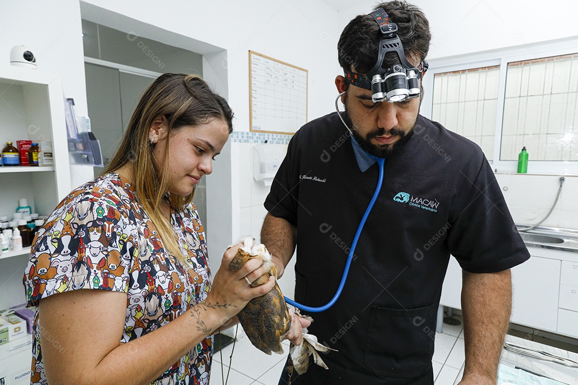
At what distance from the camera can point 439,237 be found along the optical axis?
1.05 meters

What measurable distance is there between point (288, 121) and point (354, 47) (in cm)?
219

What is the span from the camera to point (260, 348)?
3.33ft

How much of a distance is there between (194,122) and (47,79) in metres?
0.90

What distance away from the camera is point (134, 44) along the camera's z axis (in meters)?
3.36

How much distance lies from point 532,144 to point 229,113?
305 cm

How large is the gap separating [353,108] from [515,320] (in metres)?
2.61

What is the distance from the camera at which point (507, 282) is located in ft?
3.25

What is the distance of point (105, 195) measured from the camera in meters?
0.78

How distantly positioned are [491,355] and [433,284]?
24 centimetres

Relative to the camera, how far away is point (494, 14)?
2850mm

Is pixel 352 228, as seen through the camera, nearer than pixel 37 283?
No

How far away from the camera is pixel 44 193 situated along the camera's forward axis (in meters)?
1.56

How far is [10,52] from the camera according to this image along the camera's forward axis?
1.40m

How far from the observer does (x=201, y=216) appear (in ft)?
10.1

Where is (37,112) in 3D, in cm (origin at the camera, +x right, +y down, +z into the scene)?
(-111, -35, 149)

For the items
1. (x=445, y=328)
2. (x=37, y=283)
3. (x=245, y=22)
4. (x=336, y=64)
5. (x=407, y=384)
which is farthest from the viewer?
(x=336, y=64)

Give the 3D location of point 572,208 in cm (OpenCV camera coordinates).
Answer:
(226, 13, 268)

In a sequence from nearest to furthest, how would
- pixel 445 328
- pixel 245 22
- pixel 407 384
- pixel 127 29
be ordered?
pixel 407 384, pixel 127 29, pixel 245 22, pixel 445 328

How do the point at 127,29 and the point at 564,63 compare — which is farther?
the point at 564,63

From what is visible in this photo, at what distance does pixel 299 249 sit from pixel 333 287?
0.20 metres

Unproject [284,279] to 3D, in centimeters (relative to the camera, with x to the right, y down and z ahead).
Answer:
(-4, 85, 326)

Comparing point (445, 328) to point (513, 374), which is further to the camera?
point (445, 328)
